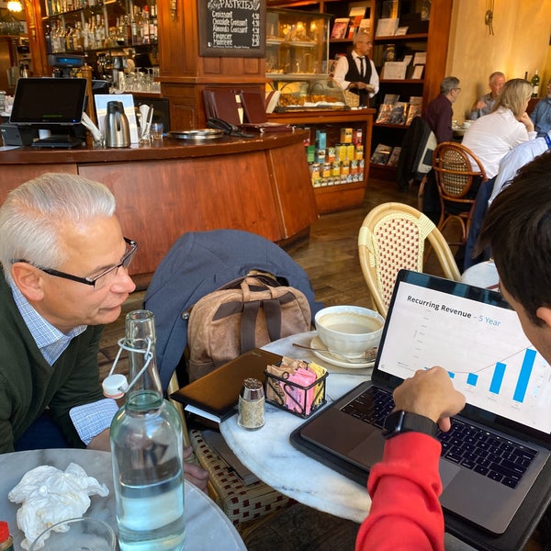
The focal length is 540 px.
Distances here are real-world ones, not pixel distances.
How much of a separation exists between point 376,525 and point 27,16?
33.9 feet

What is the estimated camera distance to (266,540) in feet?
5.92

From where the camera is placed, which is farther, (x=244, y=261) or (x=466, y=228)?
(x=466, y=228)

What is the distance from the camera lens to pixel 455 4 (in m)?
6.61

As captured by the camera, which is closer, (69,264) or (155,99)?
(69,264)

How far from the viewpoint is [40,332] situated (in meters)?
1.28

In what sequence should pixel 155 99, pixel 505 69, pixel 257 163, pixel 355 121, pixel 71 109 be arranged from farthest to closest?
pixel 505 69
pixel 355 121
pixel 155 99
pixel 257 163
pixel 71 109

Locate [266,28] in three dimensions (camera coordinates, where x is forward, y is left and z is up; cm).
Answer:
(538, 9, 248)

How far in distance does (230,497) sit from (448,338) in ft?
2.44

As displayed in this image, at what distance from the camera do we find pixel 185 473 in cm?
122

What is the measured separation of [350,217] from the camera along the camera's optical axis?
5.77 meters

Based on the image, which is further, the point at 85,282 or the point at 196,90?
the point at 196,90

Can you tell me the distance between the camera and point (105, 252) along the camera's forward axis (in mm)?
1234

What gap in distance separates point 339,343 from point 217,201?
9.03 ft

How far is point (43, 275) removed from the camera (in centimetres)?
120

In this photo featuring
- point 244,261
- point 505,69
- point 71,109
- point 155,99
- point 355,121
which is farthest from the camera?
point 505,69

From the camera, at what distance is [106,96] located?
3.51m

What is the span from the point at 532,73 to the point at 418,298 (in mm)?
8186

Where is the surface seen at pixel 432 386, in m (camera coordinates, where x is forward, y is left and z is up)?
(0.94, -0.27, -0.19)

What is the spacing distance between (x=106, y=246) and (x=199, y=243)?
0.60 metres

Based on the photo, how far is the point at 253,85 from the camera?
5105 millimetres

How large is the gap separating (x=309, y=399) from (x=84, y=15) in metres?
8.21

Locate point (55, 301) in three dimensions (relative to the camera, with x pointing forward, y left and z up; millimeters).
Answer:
(1242, 510, -61)
